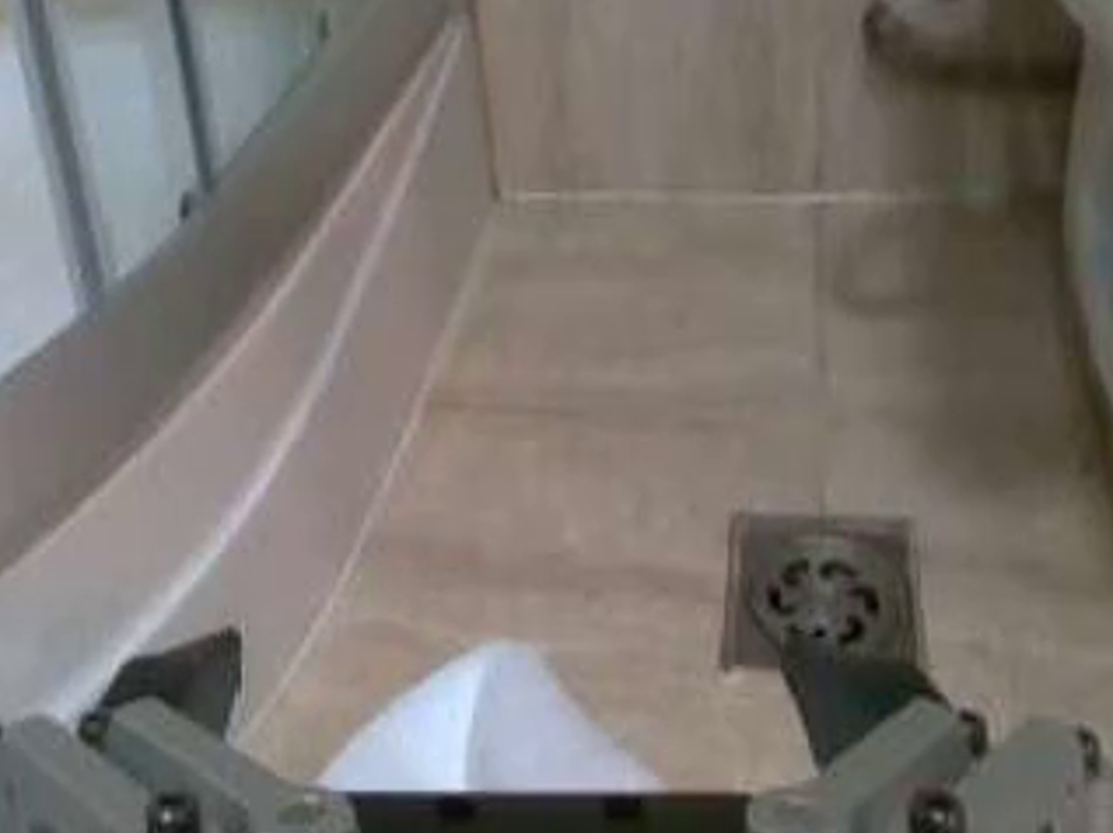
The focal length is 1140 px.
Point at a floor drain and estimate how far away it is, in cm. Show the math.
Pixel: (813, 579)
Edge pixels: (729, 591), (915, 591)
Span in pixels = 915 - 729 = 186 px
Real span ~ 9.5 cm
Depth = focal length * real span / span in pixels = 1140 * 9.5 / 186 = 58.2 cm
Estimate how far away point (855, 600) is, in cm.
59.6
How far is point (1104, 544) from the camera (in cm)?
60.0
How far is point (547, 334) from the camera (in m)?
0.813
